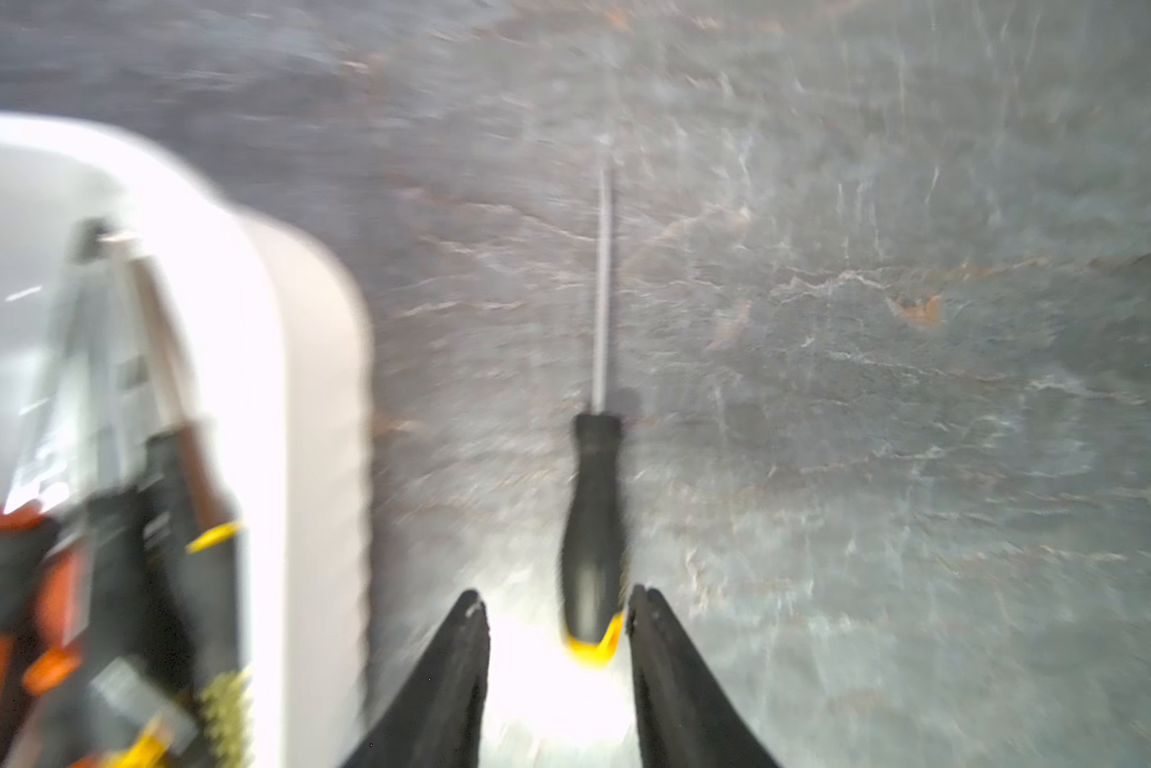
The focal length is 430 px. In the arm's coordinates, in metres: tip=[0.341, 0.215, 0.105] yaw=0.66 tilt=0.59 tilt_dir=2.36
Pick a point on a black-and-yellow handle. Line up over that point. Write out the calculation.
Black-and-yellow handle: at (593, 548)
Going straight down, the gripper lands at: (571, 543)
Gap right in the image ≈ 0.008 m
Gap up in the image ≈ -0.001 m
Image right, in the arm's axes = (cos(yaw), sin(yaw)) = (cos(0.66), sin(0.66)) = (0.790, 0.613)
Image up, in the arm's axes = (-sin(yaw), cos(yaw)) = (-0.613, 0.790)
Move = gap right × image right + gap up × image up = 0.008 × (0.790, 0.613) + (-0.001) × (-0.613, 0.790) = (0.007, 0.004) m
New position = tip + move = (0.341, 0.215) + (0.007, 0.004) = (0.348, 0.219) m
Distance to move = √(0.007² + 0.004²) = 0.008 m
Lined up before moving (within 0.02 m)? 0.008 < 0.02, so yes
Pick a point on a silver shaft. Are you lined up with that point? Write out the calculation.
Silver shaft: at (605, 166)
Going straight down, the gripper lands at: (571, 543)
Gap right in the image ≈ 0.014 m
Gap up in the image ≈ 0.151 m
Image right, in the arm's axes = (cos(yaw), sin(yaw)) = (cos(0.66), sin(0.66)) = (0.790, 0.613)
Image up, in the arm's axes = (-sin(yaw), cos(yaw)) = (-0.613, 0.790)
Move = gap right × image right + gap up × image up = 0.014 × (0.790, 0.613) + 0.151 × (-0.613, 0.790) = (-0.082, 0.128) m
New position = tip + move = (0.341, 0.215) + (-0.082, 0.128) = (0.259, 0.343) m
Distance to move = √((-0.082)² + 0.128²) = 0.152 m
Lined up (within 0.02 m)? 0.152 ≥ 0.02, so no
